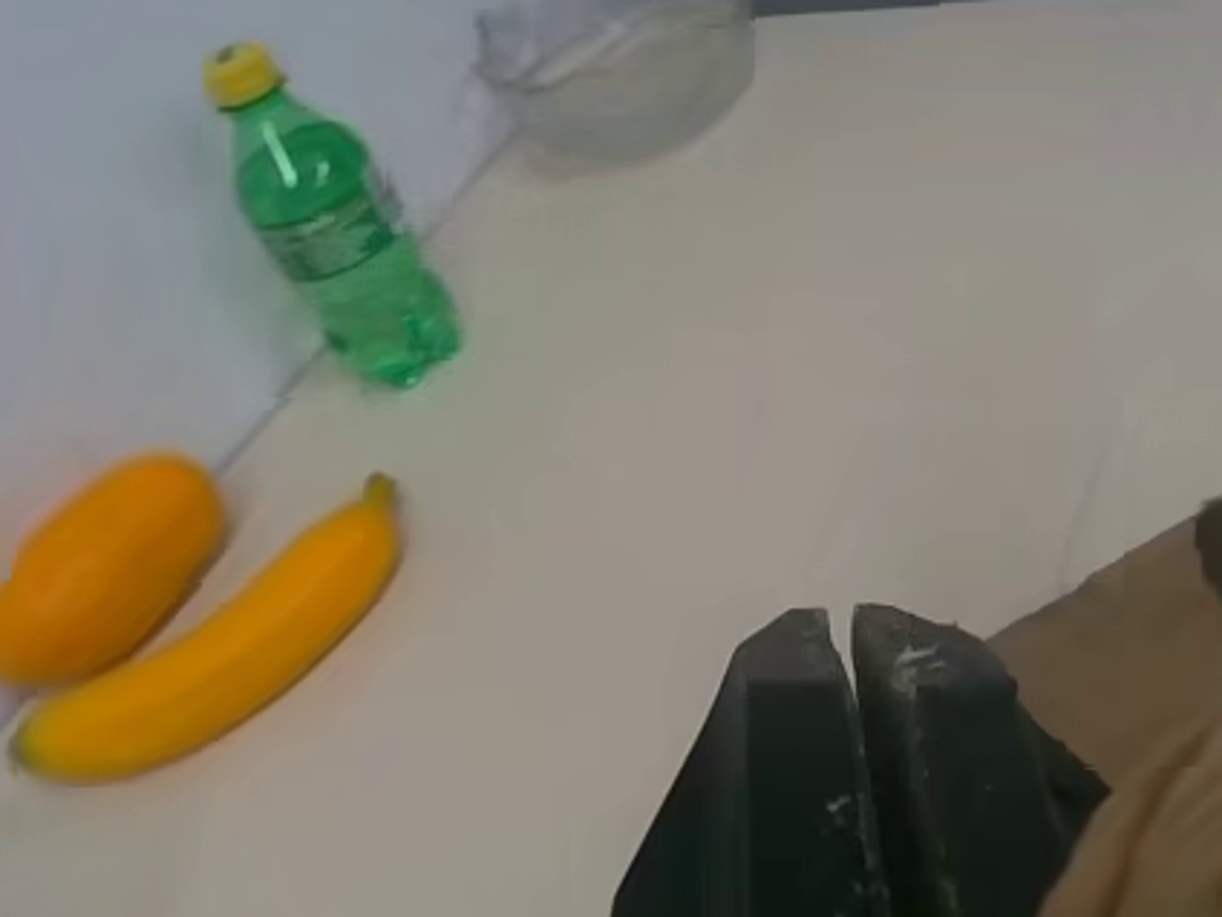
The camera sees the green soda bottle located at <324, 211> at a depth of 48.1 centimetres.
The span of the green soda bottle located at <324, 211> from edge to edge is 5.7 centimetres.
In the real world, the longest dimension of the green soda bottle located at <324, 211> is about 16.0 centimetres.
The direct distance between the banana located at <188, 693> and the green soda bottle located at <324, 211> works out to 20.8 centimetres.
